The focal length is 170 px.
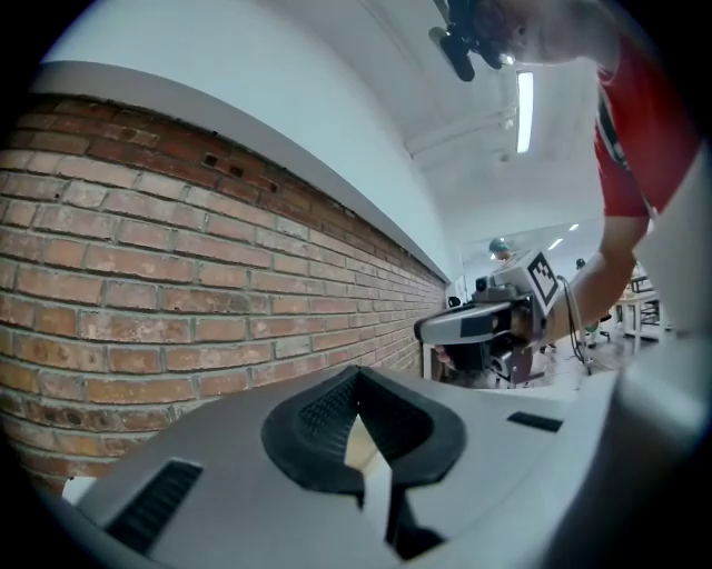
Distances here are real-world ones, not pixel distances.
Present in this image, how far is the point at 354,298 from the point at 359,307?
0.052m

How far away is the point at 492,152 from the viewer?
5.669ft

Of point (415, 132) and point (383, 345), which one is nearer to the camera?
point (383, 345)

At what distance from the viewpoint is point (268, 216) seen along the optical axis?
1.408 feet

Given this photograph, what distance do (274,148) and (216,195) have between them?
0.653ft

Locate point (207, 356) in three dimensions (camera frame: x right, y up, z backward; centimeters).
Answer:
(-31.1, -14.8, -26.7)

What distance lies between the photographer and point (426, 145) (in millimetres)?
1569

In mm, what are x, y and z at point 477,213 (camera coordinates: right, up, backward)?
(2276, 1347, -2626)

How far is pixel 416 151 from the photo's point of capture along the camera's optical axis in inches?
65.61

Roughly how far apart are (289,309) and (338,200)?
0.456 metres

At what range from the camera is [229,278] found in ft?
1.091

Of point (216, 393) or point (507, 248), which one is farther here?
point (507, 248)

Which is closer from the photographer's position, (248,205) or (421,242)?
(248,205)

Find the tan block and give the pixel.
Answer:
(358, 443)

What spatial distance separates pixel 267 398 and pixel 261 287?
0.391m

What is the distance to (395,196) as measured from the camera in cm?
89.6

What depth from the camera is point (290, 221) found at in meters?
0.488

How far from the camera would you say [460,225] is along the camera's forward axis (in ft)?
9.189
